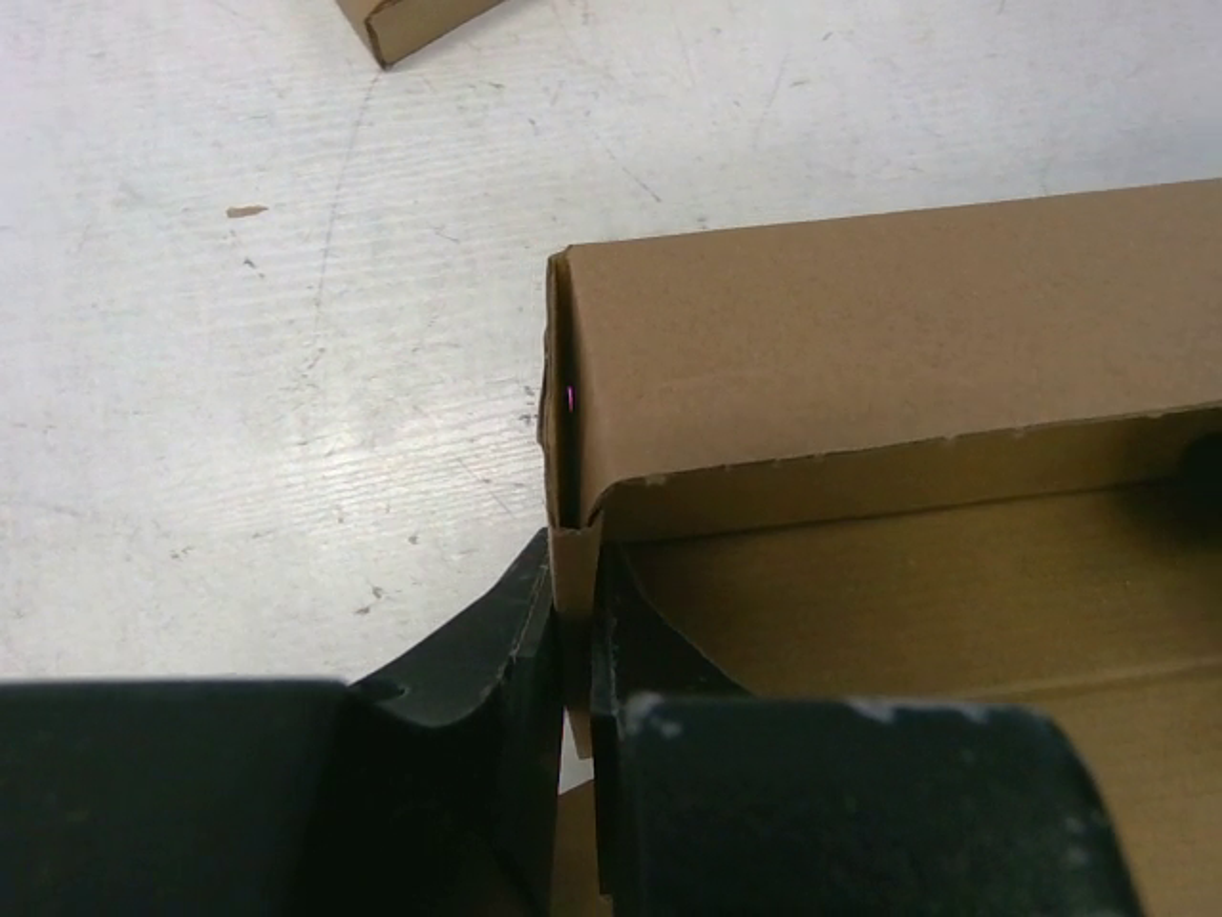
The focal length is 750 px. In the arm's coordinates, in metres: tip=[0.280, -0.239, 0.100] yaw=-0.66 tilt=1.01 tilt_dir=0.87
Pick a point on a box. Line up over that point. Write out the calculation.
Box: at (409, 29)
Where the gripper would land: (575, 555)
Gap right in the picture ~ -0.054 m
Gap up in the picture ~ 0.162 m
Picture right, in the arm's axes = (cos(yaw), sin(yaw)) = (cos(-0.66), sin(-0.66)) = (0.790, -0.613)
Picture up, in the arm's axes = (-sin(yaw), cos(yaw)) = (0.613, 0.790)
Move = gap right * picture right + gap up * picture up = -0.054 * (0.790, -0.613) + 0.162 * (0.613, 0.790) = (0.057, 0.161) m
Target = tip + move = (0.280, -0.239) + (0.057, 0.161) = (0.337, -0.078) m
Length of the move = sqrt(0.057**2 + 0.161**2) = 0.171 m
Already lined up (within 0.02 m)? 0.171 >= 0.02, so no
